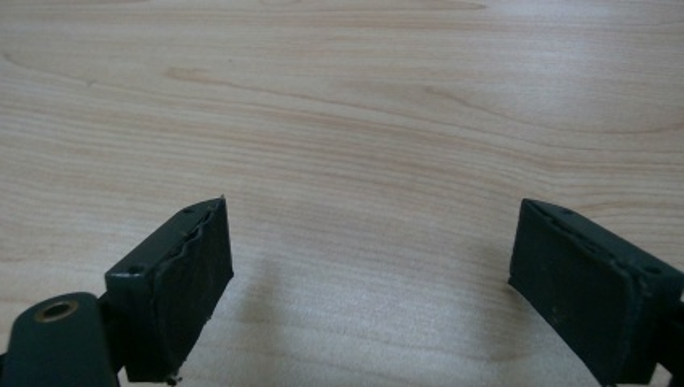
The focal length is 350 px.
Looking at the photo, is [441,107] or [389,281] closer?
[389,281]

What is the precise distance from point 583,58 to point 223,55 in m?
0.16

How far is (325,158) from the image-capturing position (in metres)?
0.13

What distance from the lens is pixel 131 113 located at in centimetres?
14.9

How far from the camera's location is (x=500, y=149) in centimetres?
12.8

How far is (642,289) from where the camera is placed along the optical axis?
0.186ft

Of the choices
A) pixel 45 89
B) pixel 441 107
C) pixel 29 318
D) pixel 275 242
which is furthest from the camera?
pixel 45 89

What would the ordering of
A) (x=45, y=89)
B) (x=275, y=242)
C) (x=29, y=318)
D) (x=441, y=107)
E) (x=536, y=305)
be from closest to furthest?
1. (x=29, y=318)
2. (x=536, y=305)
3. (x=275, y=242)
4. (x=441, y=107)
5. (x=45, y=89)

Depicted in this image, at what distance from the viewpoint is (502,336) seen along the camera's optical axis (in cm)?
9.8

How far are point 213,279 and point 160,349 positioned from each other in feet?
0.07

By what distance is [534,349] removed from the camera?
0.10 meters

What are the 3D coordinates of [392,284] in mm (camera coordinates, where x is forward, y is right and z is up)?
(107, 16, -28)

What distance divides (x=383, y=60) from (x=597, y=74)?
88mm

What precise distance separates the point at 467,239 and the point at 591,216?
42 millimetres

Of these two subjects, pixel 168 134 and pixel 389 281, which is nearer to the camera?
pixel 389 281

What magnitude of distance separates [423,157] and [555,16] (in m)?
0.10

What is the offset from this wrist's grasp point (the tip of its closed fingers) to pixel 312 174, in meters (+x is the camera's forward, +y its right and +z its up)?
(0.015, -0.019, 0.013)

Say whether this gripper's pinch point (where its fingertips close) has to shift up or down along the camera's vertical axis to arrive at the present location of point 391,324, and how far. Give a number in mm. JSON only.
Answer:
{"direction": "down", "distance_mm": 32}

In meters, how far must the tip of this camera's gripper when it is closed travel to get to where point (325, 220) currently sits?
0.02

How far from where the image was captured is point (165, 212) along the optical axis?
0.12 meters

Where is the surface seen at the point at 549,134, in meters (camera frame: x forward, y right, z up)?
(0.129, 0.077, 0.022)

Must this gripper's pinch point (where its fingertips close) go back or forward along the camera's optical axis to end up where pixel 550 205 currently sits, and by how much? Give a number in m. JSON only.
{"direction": "back", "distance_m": 0.032}

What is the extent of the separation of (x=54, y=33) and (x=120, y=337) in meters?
0.19

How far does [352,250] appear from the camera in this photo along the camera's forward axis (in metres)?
0.11

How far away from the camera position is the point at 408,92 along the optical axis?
144 millimetres

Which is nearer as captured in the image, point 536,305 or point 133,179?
point 536,305

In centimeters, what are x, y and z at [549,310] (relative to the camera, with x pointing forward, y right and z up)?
(7.7, 4.6, -2.6)
